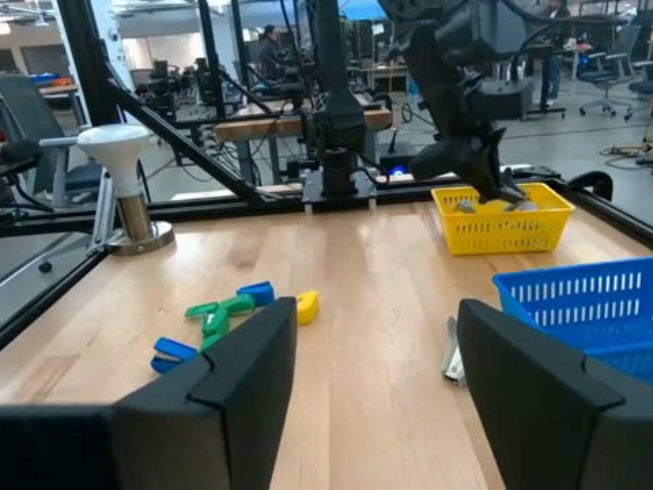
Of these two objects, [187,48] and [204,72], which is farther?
[187,48]

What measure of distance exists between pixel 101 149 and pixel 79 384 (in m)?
0.316

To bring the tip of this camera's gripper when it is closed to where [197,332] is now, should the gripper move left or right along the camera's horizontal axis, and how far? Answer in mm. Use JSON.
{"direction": "left", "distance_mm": 146}

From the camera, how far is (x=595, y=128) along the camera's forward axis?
150.46 inches

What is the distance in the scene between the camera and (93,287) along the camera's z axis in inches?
22.51

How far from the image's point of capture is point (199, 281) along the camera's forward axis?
56.4 centimetres

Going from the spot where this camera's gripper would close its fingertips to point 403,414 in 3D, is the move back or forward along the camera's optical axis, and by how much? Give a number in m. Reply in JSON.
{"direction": "forward", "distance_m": 0.219}

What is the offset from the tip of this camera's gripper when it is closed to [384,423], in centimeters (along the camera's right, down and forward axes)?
(2.8, 11.3, 21.3)

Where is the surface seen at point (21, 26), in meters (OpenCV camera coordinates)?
(-2.421, -1.732, 3.565)

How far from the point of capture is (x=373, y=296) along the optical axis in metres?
0.489

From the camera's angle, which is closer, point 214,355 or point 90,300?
point 214,355

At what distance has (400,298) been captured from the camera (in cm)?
47.8

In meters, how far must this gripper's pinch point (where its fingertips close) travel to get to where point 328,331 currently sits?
0.336

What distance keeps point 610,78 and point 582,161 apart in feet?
5.376

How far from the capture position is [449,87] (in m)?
0.482

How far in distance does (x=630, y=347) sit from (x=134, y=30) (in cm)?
384.8

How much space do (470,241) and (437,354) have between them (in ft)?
0.671

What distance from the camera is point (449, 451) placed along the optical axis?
0.294 metres

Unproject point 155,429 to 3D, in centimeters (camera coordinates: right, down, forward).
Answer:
(-1.7, 1.8, 4.4)

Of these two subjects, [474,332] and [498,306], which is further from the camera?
[498,306]

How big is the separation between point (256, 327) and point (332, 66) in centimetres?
65.7

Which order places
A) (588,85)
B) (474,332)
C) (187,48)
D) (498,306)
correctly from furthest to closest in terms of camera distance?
1. (588,85)
2. (187,48)
3. (498,306)
4. (474,332)

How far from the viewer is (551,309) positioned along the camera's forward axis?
0.387m

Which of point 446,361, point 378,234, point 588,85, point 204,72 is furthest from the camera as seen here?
point 588,85

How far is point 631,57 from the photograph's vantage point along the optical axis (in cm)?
375.1

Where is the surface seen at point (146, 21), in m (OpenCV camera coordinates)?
(-1.332, -1.657, 3.300)

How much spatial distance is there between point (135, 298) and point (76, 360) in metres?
0.113
